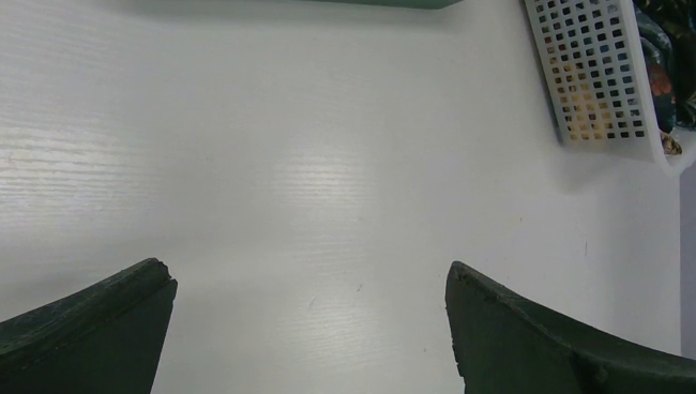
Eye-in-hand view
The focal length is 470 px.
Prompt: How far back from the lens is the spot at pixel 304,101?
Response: About 0.319m from the camera.

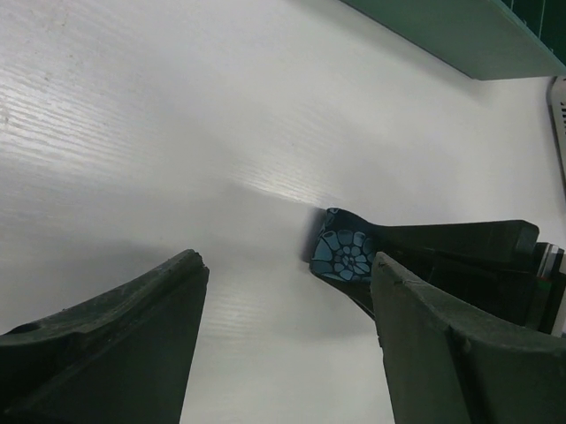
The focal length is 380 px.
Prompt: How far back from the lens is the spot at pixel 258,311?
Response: About 0.234m from the camera.

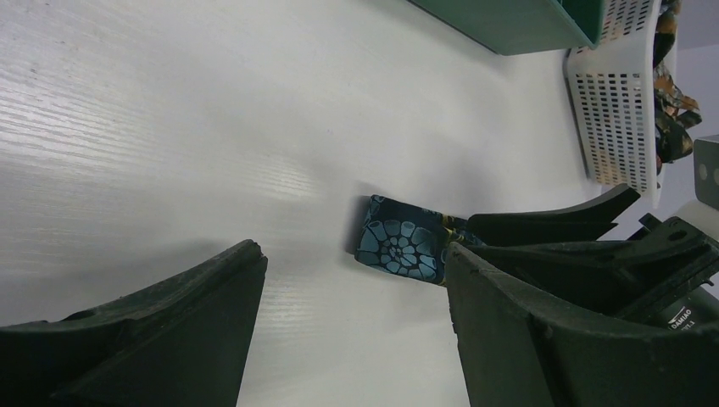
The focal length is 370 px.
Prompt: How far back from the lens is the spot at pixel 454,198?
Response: About 0.326m from the camera.

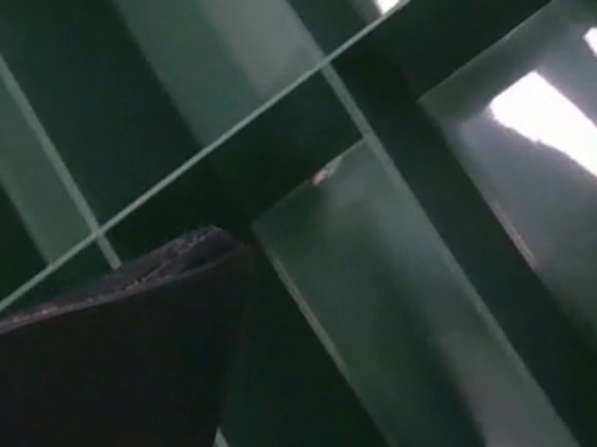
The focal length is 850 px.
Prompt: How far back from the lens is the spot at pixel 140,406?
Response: About 0.115m from the camera.

